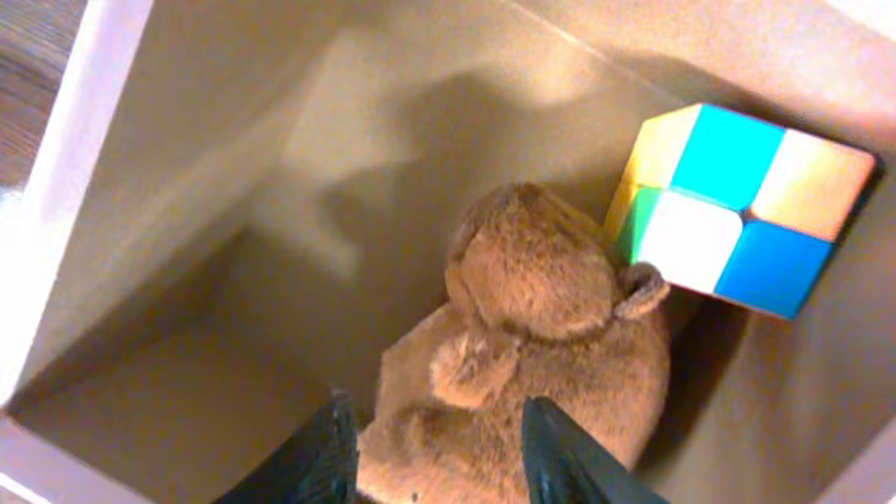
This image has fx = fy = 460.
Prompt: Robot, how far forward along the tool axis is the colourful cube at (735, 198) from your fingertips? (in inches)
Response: 2.0 in

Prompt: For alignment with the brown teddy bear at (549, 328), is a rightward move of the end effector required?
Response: yes

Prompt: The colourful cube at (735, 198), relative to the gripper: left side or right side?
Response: right

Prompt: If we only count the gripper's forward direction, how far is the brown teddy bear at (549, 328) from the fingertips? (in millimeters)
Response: 33 mm

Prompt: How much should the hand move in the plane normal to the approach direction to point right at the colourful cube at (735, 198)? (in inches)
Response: right: 3.2 in / up: 1.2 in

